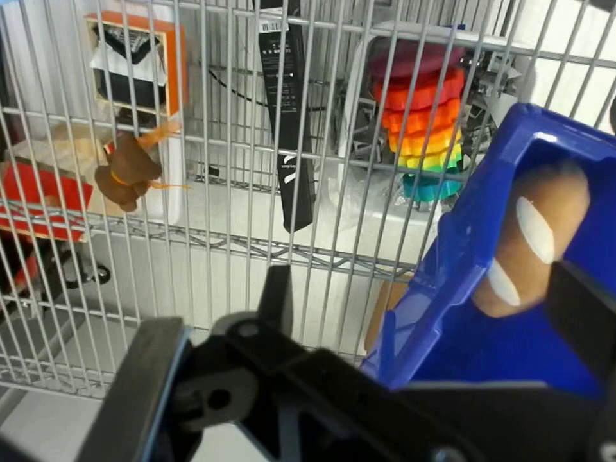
Along the viewing direction, how far away is the spot at pixel [454, 350]? A rough figure will do.

47 cm

Along the viewing direction, how far away is the spot at pixel [593, 420]? A rough figure will do.

7 cm

Along the viewing direction, how far away is the spot at pixel [303, 365]? A rough figure will do.

9 cm

